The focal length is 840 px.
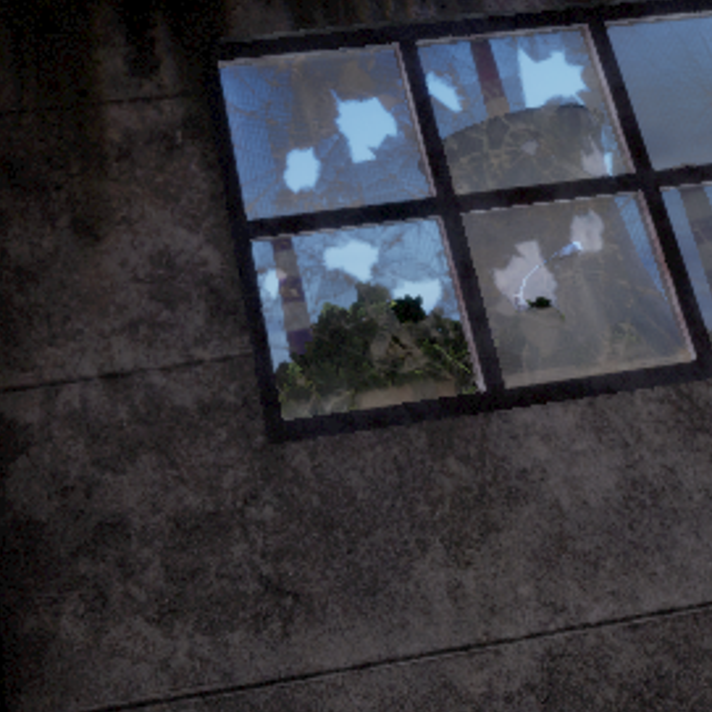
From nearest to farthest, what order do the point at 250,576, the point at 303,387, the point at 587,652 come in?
the point at 250,576, the point at 587,652, the point at 303,387

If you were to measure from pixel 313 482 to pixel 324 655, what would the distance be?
71 cm

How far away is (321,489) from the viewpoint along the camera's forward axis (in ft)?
13.1

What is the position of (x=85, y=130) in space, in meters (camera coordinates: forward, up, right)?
(3.94, 1.13, -1.36)

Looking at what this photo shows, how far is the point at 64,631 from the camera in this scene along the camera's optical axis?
11.8 ft

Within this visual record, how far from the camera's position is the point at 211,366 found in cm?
393

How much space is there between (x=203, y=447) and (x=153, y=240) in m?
1.01

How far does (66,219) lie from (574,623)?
293 cm

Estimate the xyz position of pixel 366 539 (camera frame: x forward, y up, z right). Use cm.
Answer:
(401, -79, 0)

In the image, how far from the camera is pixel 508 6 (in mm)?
4694

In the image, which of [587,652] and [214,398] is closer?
[214,398]

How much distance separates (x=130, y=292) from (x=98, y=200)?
49cm

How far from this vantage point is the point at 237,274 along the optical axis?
4.04 m

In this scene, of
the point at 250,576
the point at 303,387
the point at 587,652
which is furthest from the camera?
the point at 303,387

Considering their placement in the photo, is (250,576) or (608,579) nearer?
(250,576)

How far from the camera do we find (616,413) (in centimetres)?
444

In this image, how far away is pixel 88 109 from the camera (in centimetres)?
395

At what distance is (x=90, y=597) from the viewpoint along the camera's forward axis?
364 cm

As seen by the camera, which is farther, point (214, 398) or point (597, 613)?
point (597, 613)

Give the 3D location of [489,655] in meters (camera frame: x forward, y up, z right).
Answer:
(4.08, -1.25, 0.51)

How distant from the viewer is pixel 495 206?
178 inches

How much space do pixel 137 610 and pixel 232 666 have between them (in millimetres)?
458

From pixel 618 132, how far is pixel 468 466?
6.70 feet
